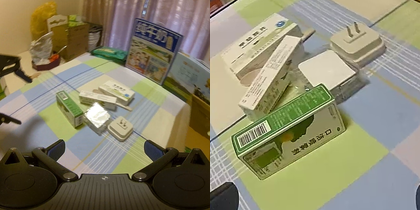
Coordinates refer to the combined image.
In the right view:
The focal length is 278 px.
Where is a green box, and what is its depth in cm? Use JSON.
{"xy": [289, 131], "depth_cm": 27.7}
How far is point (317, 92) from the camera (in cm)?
28.8
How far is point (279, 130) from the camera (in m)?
0.272
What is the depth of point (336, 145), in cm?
31.1
